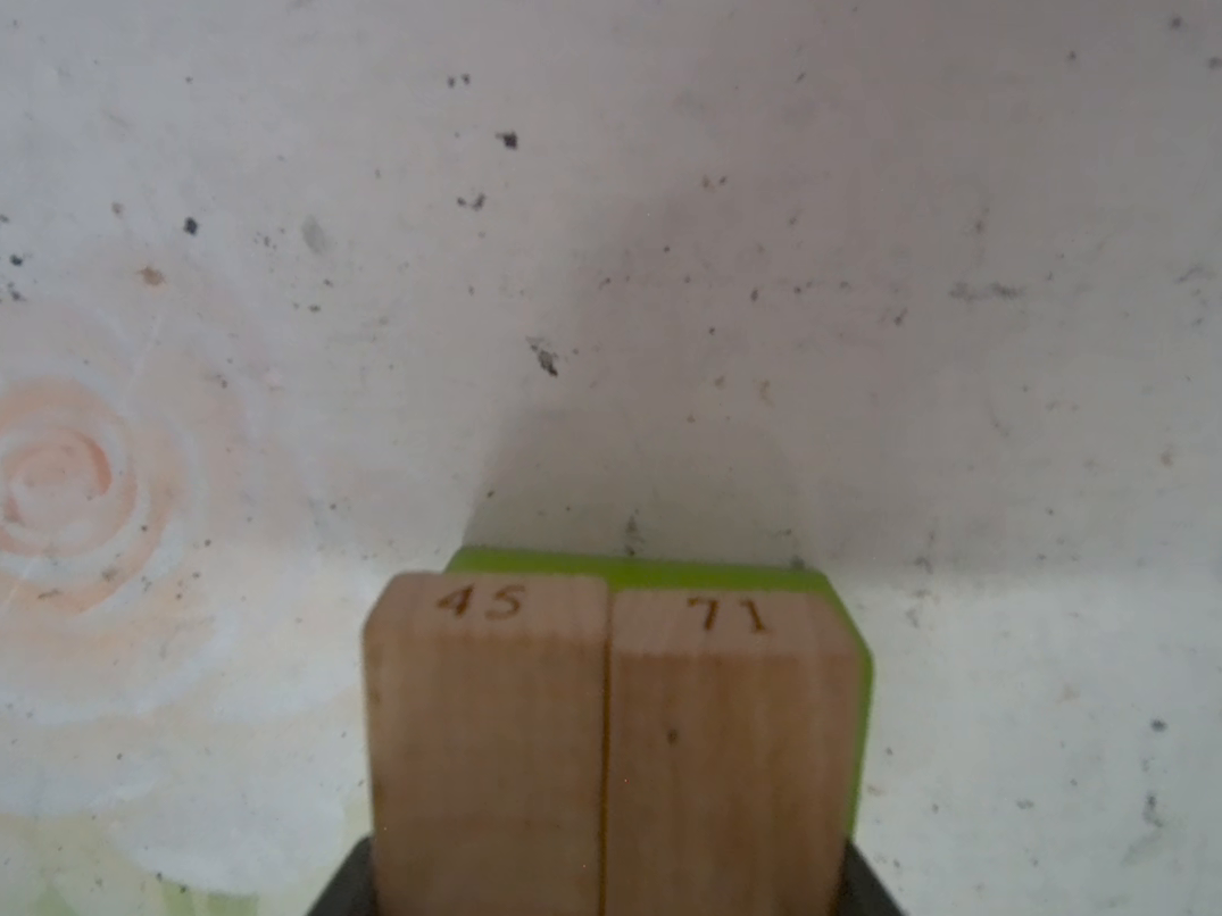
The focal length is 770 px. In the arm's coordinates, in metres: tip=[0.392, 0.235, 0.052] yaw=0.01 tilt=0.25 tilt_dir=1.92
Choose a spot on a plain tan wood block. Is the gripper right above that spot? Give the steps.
Plain tan wood block: at (734, 674)
Where the gripper would land: (596, 876)
Gap right in the picture ≈ 0.014 m
Gap up in the picture ≈ 0.033 m
Picture right, in the arm's axes = (cos(yaw), sin(yaw)) = (cos(0.01), sin(0.01)) = (1.000, 0.010)
Picture up, in the arm's axes = (-sin(yaw), cos(yaw)) = (-0.010, 1.000)
Move = gap right * picture right + gap up * picture up = 0.014 * (1.000, 0.010) + 0.033 * (-0.010, 1.000) = (0.014, 0.033) m
New position = tip + move = (0.392, 0.235) + (0.014, 0.033) = (0.406, 0.268) m
Length of the move = sqrt(0.014^2 + 0.033^2) = 0.036 m
Lined up (within 0.02 m)? 0.036 >= 0.02, so no
